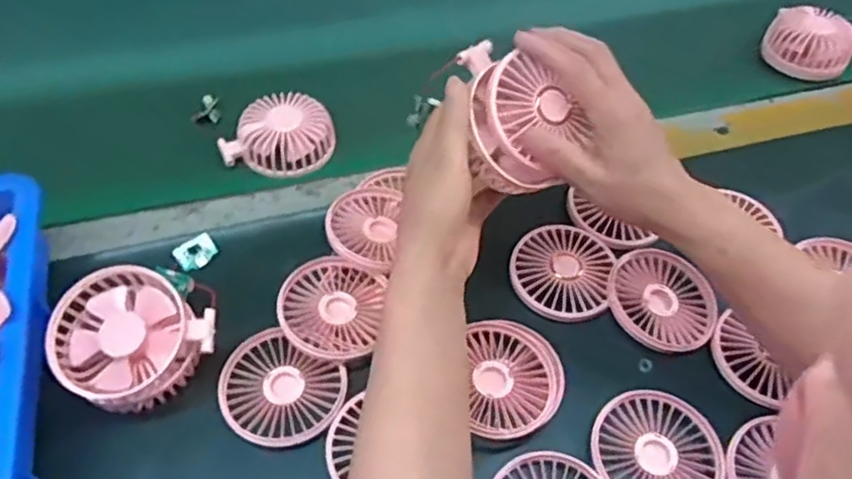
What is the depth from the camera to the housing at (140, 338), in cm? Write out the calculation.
Opposite edges: (45, 338), (215, 338)
Real size across the line of sight ≈ 11.9 cm
Size in pixels = 215 - 45 = 170 px
Focal length ≈ 670 px
Depth = focal length × real size / size in pixels = 670 × 11.9 / 170 = 46.9 cm
